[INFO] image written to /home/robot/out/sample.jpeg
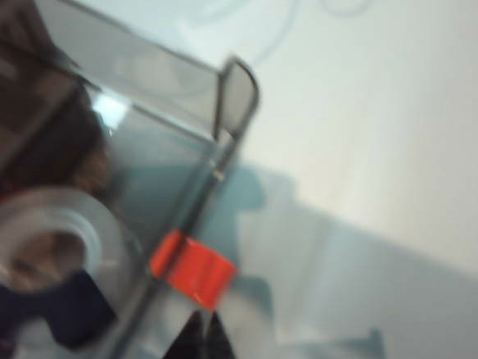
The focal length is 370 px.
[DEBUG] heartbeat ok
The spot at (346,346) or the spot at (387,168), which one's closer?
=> The spot at (346,346)
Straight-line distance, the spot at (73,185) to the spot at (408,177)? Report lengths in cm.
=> 19.8 cm
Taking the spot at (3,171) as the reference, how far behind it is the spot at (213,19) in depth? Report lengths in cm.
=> 10.8 cm
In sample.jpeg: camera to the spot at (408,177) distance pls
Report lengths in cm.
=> 23.3 cm
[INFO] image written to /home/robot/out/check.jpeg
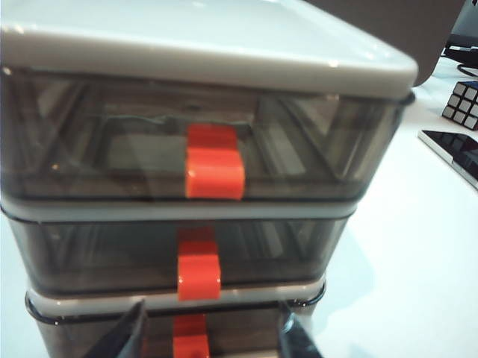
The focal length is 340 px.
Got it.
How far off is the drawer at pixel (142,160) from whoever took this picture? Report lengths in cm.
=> 10.6 cm
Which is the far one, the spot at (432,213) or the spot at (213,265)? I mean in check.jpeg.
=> The spot at (432,213)
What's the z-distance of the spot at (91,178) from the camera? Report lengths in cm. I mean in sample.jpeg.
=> 20.7 cm
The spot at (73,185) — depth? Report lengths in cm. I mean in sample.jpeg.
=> 20.4 cm
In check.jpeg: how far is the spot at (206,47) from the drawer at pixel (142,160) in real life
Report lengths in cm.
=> 3.9 cm
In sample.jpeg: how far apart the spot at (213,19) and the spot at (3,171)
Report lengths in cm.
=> 17.6 cm
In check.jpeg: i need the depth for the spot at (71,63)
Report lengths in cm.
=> 8.5 cm
